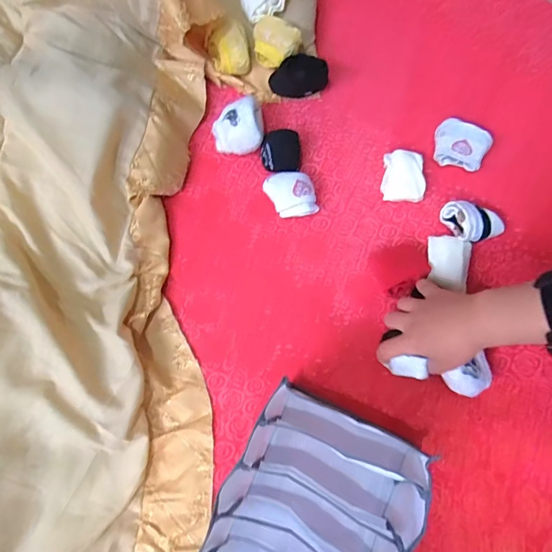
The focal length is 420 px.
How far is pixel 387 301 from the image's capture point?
0.56 metres

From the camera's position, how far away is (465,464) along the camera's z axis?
1.642ft

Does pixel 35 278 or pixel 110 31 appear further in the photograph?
pixel 110 31

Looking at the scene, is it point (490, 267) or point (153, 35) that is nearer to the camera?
point (490, 267)

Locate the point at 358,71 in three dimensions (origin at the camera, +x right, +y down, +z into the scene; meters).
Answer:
(0.136, -0.338, 0.692)

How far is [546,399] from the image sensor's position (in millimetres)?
519

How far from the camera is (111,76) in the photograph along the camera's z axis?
575 millimetres

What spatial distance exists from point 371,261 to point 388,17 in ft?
1.49

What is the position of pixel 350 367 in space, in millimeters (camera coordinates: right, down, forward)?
(99, 121, 555)

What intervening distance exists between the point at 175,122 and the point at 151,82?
0.07 meters

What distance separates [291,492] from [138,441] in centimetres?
19.5

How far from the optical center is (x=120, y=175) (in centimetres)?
58.8

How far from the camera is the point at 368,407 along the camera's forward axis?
0.54m

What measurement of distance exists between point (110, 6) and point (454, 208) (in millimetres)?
581

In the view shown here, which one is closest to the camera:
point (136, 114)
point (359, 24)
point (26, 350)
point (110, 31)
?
point (26, 350)

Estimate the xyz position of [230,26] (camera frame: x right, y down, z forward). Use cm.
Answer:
(-7.1, -38.6, 64.9)

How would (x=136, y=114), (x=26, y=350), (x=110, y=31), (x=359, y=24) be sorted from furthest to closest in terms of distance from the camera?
(x=359, y=24), (x=110, y=31), (x=136, y=114), (x=26, y=350)

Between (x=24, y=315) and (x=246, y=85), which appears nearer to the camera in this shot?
(x=24, y=315)

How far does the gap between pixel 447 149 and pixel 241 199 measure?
304 mm

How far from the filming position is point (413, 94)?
26.51 inches

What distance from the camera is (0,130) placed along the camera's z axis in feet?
1.90

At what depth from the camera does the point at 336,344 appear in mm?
564

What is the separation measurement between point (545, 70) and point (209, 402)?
2.389ft
